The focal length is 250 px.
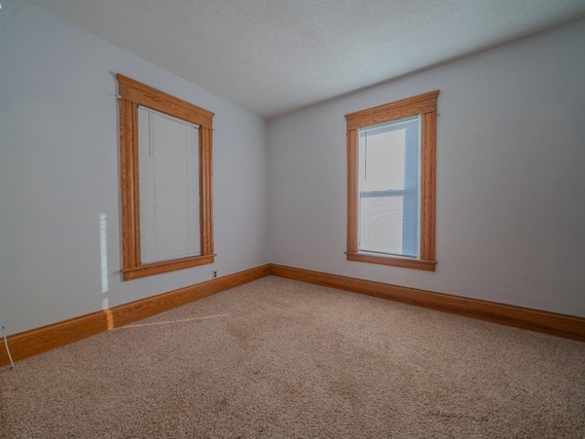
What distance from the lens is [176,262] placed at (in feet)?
9.41

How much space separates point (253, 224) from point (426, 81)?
2.94 metres

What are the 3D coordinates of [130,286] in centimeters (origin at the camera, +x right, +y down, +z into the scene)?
(-163, 67, 246)

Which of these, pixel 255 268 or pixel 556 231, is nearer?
pixel 556 231

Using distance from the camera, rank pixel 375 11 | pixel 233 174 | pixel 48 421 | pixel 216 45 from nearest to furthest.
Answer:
pixel 48 421, pixel 375 11, pixel 216 45, pixel 233 174

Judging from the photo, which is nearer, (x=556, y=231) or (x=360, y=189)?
(x=556, y=231)

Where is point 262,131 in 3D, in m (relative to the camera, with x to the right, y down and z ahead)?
(-0.50, -1.47, 4.11)

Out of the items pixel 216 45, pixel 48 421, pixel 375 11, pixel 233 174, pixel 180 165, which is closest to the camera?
pixel 48 421

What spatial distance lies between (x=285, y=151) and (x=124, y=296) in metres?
2.89

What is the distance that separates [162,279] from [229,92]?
2.48 metres

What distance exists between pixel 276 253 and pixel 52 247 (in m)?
2.78

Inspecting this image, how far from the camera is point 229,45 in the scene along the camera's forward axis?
234 cm

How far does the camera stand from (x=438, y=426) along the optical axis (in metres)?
1.25

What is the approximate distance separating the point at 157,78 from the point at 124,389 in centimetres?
286

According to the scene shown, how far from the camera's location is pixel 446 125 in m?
2.68

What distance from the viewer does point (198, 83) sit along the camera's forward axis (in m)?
3.04

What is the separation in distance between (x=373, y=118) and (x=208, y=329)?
3.06m

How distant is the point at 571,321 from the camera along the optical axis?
2.10 meters

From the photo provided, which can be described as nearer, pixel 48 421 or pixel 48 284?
pixel 48 421

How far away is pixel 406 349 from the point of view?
76.6 inches

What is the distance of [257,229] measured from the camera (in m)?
4.06

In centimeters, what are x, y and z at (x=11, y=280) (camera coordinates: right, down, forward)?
(-206, 44, 179)

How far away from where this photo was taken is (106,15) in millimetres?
1980
